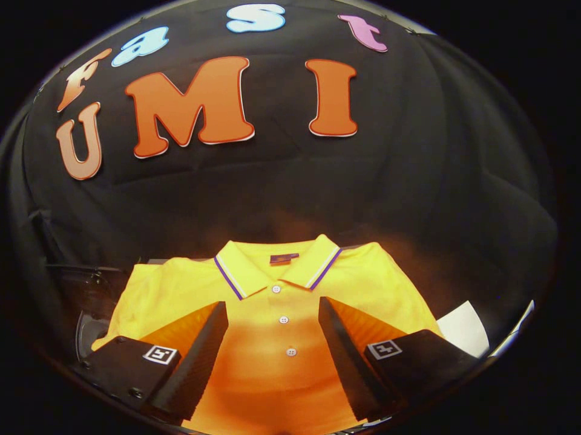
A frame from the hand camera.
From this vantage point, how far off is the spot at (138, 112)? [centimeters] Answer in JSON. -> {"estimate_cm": 34.7}
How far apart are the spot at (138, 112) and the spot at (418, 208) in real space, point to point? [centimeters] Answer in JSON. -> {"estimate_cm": 112.9}
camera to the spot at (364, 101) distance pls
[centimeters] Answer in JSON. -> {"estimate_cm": 47.4}
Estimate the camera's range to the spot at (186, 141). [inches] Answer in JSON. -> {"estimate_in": 17.8}
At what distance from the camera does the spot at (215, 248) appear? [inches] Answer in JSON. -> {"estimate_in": 26.4}
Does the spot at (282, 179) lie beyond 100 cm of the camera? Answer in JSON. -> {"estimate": false}
